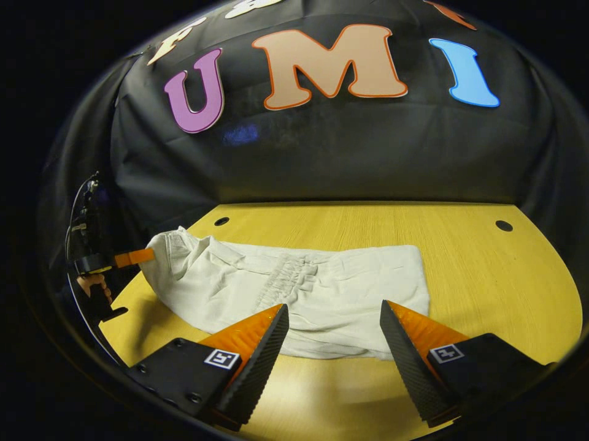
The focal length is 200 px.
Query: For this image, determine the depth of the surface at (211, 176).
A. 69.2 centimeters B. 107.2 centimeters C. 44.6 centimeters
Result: A. 69.2 centimeters
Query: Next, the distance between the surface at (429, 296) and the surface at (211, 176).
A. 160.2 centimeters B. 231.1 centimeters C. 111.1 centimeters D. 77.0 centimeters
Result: D. 77.0 centimeters
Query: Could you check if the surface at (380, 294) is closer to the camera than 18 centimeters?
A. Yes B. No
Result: B. No
